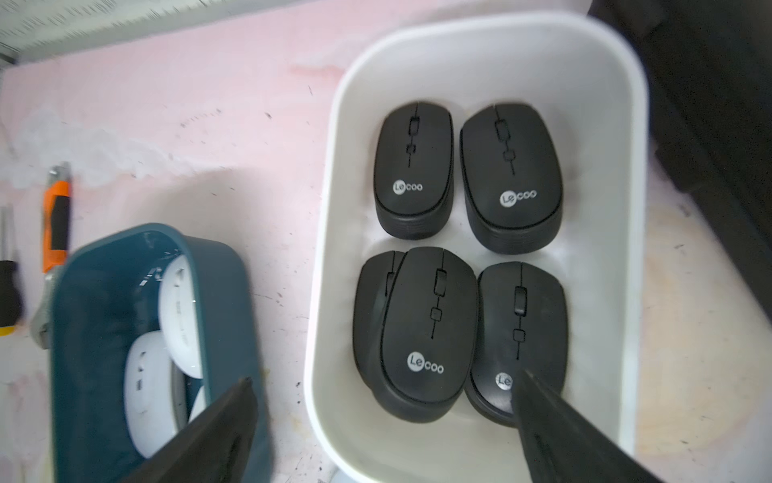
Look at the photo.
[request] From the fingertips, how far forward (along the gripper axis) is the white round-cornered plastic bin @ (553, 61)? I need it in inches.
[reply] It's 4.7 inches.
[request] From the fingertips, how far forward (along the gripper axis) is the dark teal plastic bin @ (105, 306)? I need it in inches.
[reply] It's 5.5 inches.
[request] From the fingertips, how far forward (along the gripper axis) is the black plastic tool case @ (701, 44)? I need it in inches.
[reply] It's 3.5 inches.
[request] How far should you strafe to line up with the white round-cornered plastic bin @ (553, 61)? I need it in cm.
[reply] 9.8 centimeters right.
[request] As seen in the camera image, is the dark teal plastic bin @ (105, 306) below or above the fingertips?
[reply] The dark teal plastic bin @ (105, 306) appears above the fingertips in the camera image.
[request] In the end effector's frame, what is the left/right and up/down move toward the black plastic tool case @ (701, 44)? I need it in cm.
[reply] Shift 14.8 centimeters right and 10.6 centimeters up.
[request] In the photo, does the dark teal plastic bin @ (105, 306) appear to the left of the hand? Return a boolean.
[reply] True
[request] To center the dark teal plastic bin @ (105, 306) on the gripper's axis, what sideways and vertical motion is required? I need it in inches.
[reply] You'd move 10.5 inches left and 3.3 inches down.
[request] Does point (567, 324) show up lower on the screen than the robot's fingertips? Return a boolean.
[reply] False.
